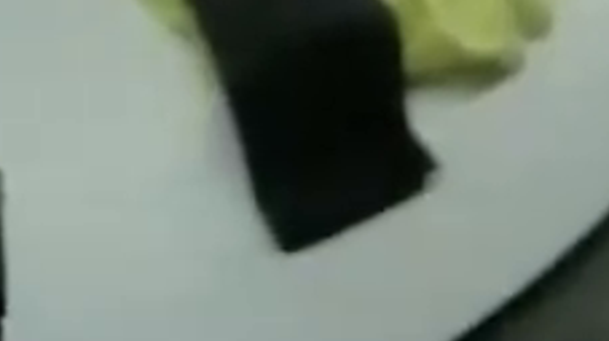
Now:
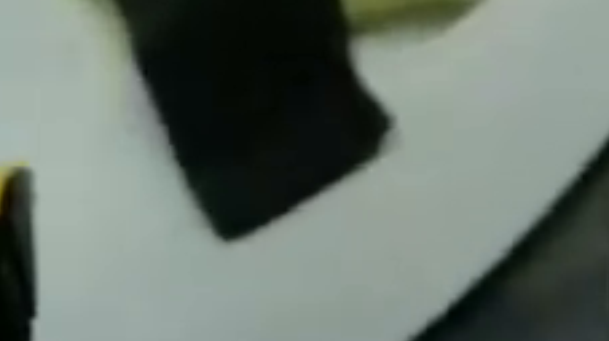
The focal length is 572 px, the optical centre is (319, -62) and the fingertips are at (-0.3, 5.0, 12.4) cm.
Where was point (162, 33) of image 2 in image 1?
[250, 76]
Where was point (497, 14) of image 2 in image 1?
[534, 83]
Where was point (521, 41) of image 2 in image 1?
[554, 108]
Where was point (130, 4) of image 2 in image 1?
[220, 44]
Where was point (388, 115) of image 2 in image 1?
[434, 160]
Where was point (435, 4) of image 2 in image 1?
[481, 68]
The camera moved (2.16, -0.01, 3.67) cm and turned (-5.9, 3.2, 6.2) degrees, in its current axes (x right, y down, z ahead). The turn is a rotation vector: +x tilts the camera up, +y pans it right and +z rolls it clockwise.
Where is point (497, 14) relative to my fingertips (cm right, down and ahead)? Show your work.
Same point in image 1: (534, 83)
Lens distortion: too large to triangulate
Depth by eye: about 28.7 cm
Right of the camera: about 9.3 cm
Down from the camera: about 4.0 cm
From the fingertips = (right, down, depth) - fingertips = (9.3, 4.0, 28.7) - (-0.3, 5.0, 12.4) = (9.6, -1.0, 16.3) cm
Would the fingertips close on that exact spot? no
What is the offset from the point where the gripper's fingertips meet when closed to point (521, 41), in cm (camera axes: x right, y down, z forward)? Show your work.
Same point in image 1: (554, 108)
Lens distortion: too large to triangulate
Depth by eye: about 27.7 cm
Right of the camera: about 10.4 cm
Down from the camera: about 5.3 cm
From the fingertips = (right, down, depth) - fingertips = (10.4, 5.3, 27.7) - (-0.3, 5.0, 12.4) = (10.7, 0.3, 15.3) cm
Would the fingertips close on that exact spot? no
